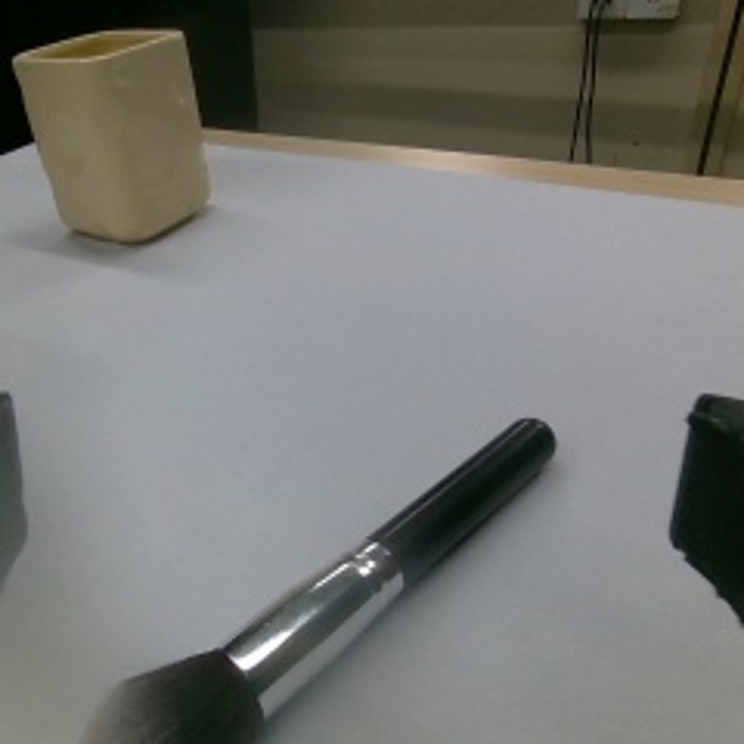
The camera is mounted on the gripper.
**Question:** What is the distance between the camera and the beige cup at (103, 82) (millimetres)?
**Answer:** 355 mm or so.

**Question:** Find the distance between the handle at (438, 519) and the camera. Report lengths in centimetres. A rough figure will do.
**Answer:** Close to 19 cm.

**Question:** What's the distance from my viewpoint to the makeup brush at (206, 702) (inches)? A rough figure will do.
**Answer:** Close to 6 in.

